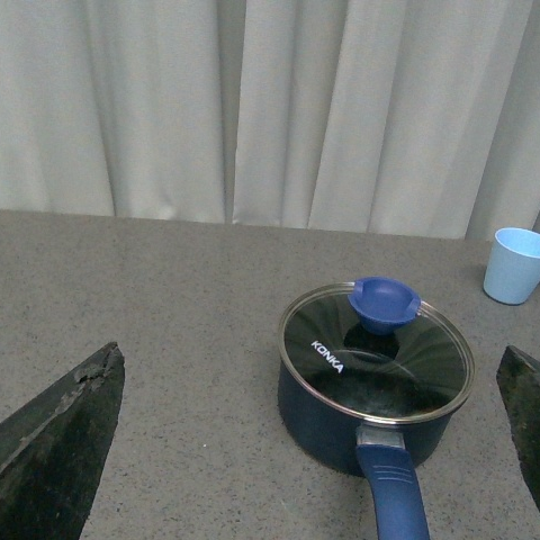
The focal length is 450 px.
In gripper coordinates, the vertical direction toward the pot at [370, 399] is down.
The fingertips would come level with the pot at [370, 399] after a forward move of 6.4 inches.
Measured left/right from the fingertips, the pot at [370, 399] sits 2.6 inches to the right.
